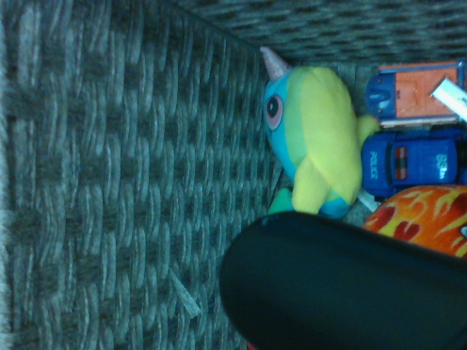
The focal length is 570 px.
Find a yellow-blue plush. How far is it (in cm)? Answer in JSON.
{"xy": [317, 141], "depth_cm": 51.8}
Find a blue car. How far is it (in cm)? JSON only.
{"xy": [414, 164], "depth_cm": 50.8}
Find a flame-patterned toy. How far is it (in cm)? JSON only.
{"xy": [458, 220], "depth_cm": 46.3}
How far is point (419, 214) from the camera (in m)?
0.469
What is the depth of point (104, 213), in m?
0.350
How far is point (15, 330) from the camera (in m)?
0.285
